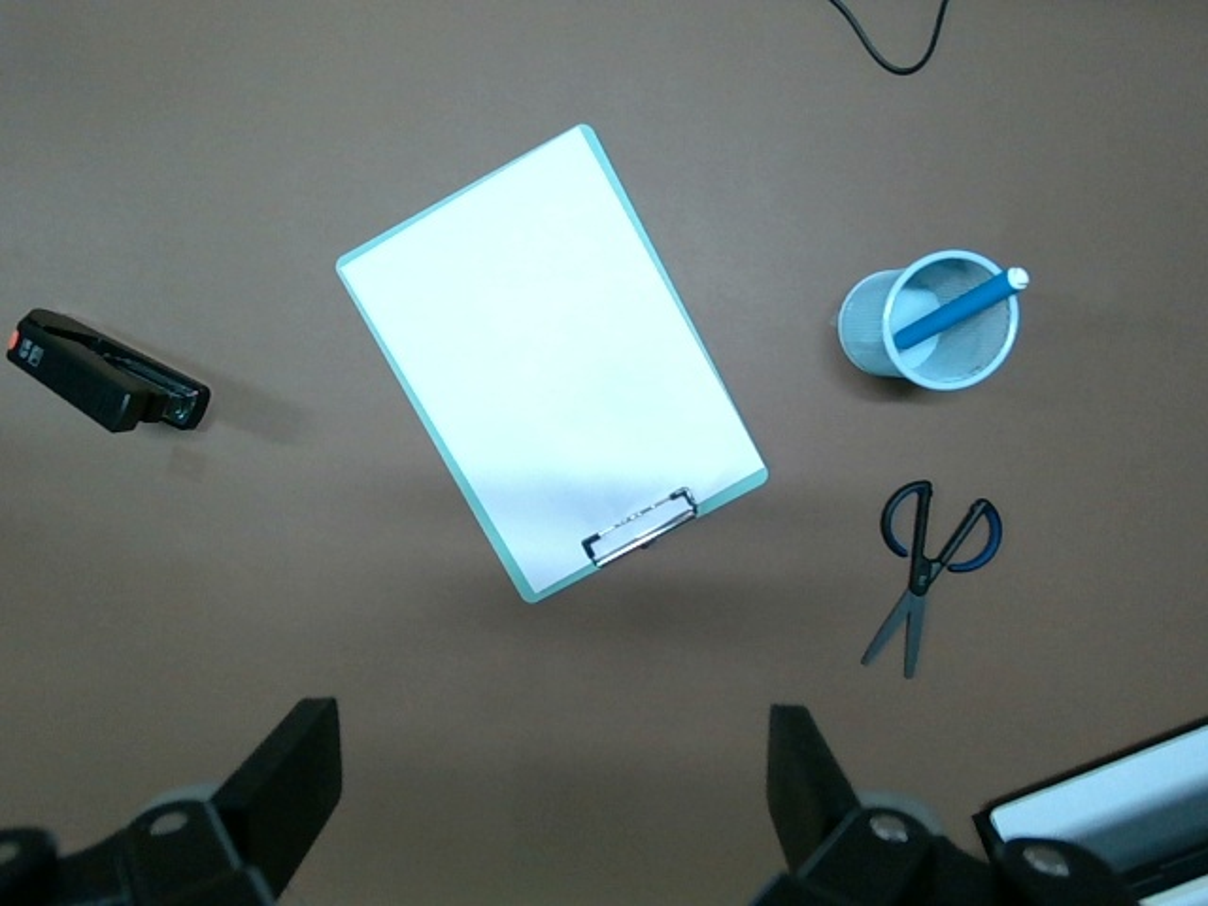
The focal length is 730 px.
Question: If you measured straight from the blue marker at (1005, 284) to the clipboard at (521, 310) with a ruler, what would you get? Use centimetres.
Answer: Approx. 33.4 centimetres.

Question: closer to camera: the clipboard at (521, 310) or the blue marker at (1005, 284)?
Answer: The blue marker.

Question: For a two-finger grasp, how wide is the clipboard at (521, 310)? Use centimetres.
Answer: Approx. 22.1 centimetres.

